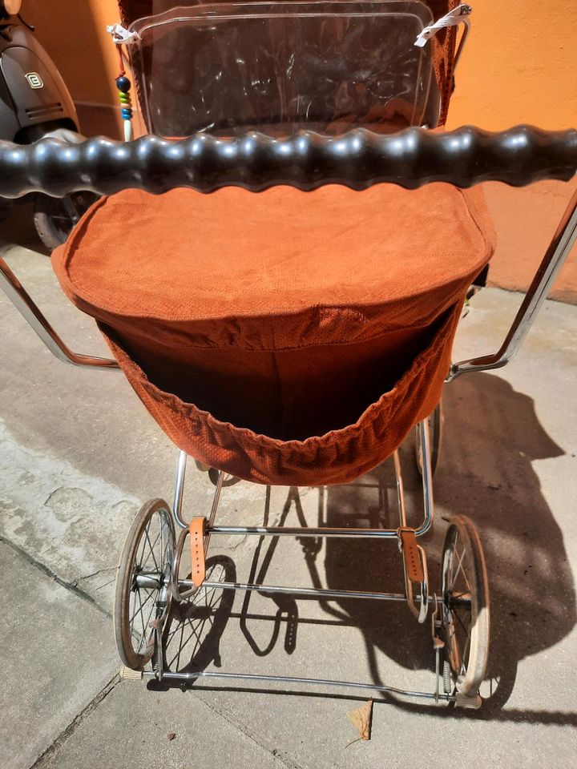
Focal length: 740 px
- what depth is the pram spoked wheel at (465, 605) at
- 35.5 in
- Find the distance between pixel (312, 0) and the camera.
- 40.4 in
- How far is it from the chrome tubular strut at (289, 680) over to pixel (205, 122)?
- 30.6 in
